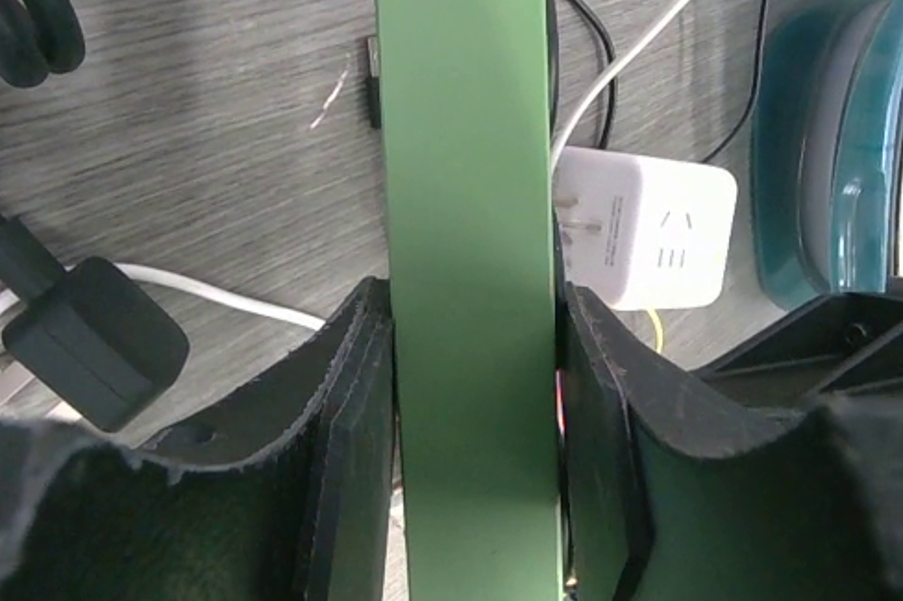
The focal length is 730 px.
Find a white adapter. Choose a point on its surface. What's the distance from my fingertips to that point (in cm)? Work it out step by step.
Where the fingertips would meet: at (477, 291), depth ≈ 14.9 cm
White adapter: at (643, 220), depth ≈ 26.1 cm
Ahead = object depth − fingertip depth = 26.1 − 14.9 = 11.2 cm
Right of the fingertips ≈ 5.7 cm
Down from the fingertips ≈ -1.1 cm
Straight-line distance = √(ahead² + right² + down²) = √(11.2² + 5.7² + (-1.1)²) = 12.6 cm
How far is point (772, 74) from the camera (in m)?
0.411
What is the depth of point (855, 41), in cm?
38.4
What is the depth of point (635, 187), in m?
0.262
